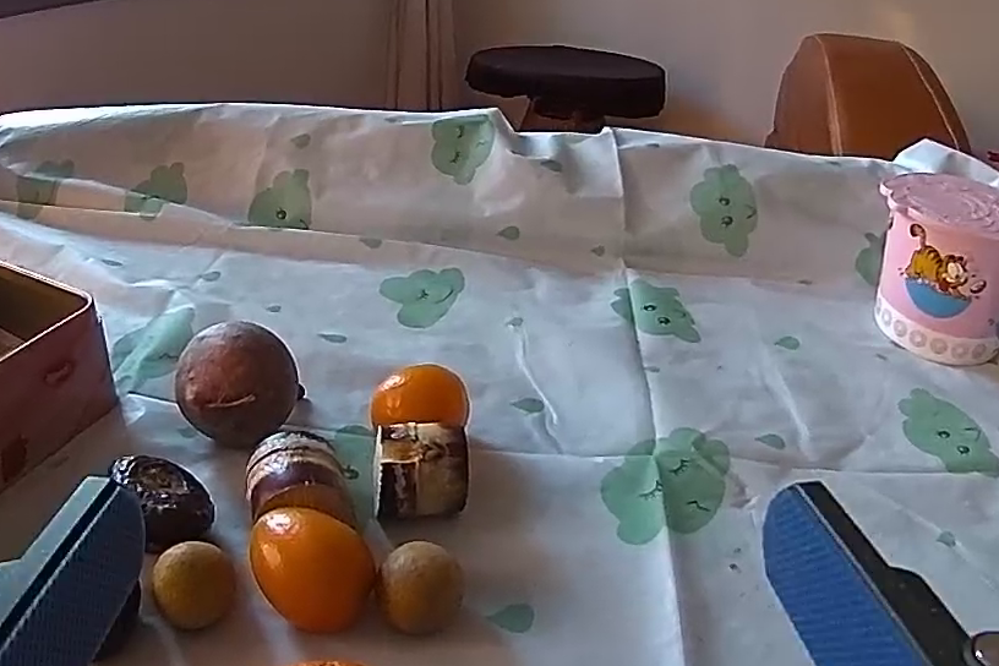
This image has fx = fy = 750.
> After a quarter turn to the right, which edge would the pink cartoon cup at <962, 240> be closer to, the bottom or top?
Bottom.
> With the camera turned upside down around its lens axis, which side of the pink cartoon cup at <962, 240> would the brown round fruit at <234, 374> be on, left or right?
Right.
